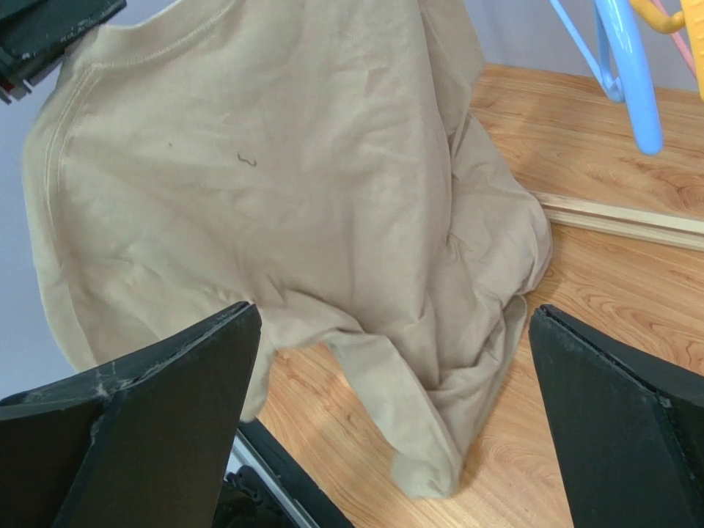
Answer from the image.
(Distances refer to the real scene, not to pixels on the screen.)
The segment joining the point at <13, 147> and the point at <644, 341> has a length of 73.4 cm.
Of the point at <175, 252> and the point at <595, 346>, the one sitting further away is the point at <175, 252>.
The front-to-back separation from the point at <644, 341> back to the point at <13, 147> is 8.0 cm.
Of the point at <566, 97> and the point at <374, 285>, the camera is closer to the point at <374, 285>.
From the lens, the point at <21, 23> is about 28.5 cm away.
